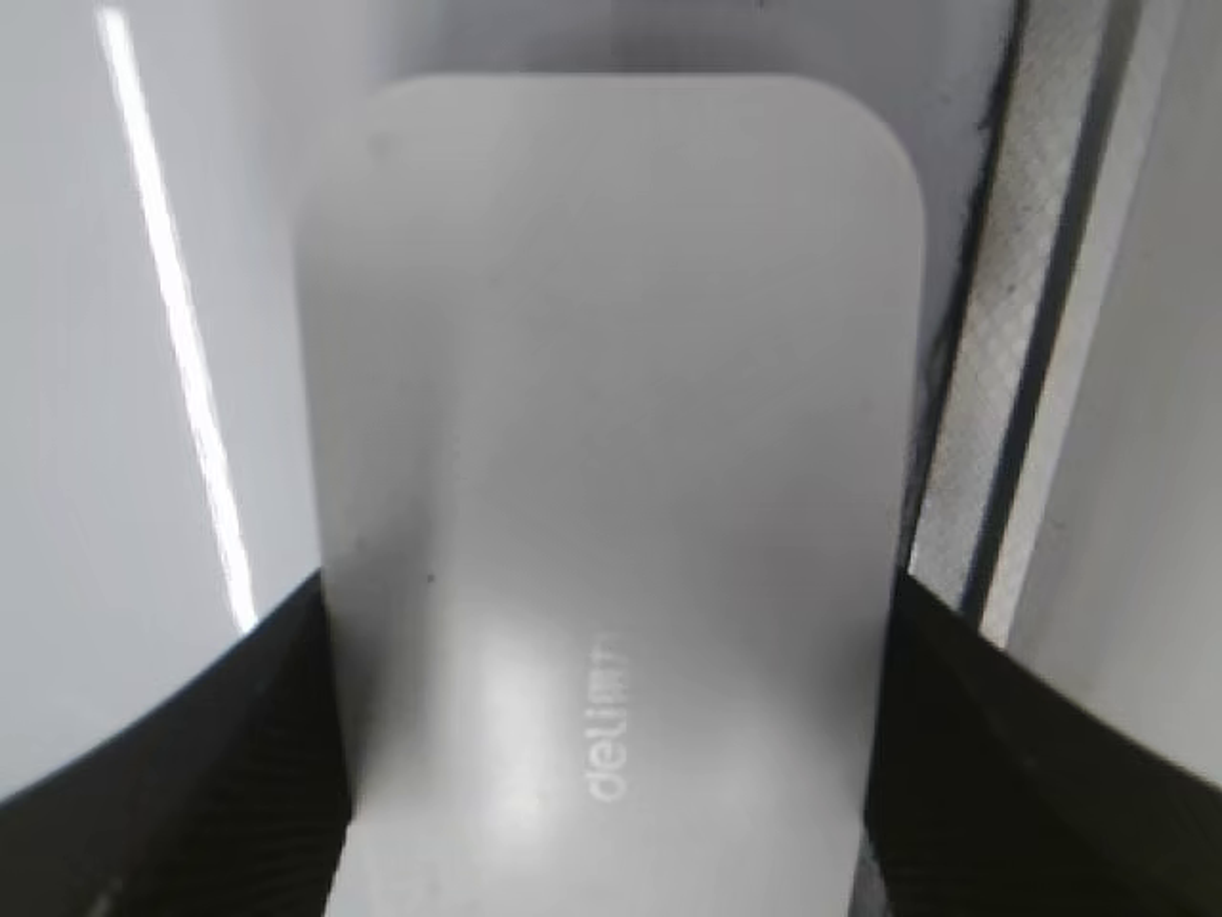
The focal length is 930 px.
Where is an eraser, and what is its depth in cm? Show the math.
Position in the image: (611, 383)
Edges: (319, 495), (902, 495)
Span in pixels = 902 - 319 = 583 px
Real span: about 6.1 cm
Distance from the camera = focal length * real span / span in pixels = 930 * 6.1 / 583 = 9.7 cm
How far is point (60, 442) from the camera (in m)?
0.180
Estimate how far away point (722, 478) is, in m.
0.097
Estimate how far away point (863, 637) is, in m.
0.101
